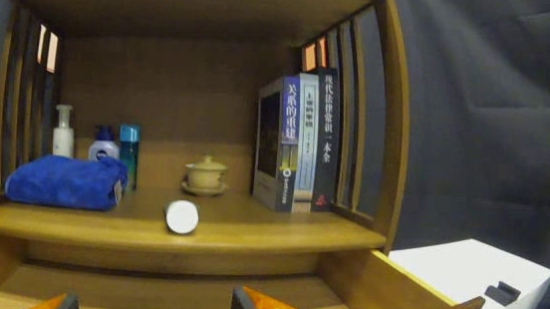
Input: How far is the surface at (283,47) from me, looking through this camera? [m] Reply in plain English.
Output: Depth: 0.799 m.
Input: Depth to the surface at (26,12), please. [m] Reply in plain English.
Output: That's 0.416 m.
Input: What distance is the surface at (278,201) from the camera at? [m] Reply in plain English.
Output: It's roughly 0.577 m from the lens.
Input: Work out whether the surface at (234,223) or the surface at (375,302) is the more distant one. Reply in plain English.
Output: The surface at (234,223) sits farther back.
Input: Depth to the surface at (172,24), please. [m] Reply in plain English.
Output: I'd say 0.617 m.
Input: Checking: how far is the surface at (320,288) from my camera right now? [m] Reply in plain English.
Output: That's 0.526 m.
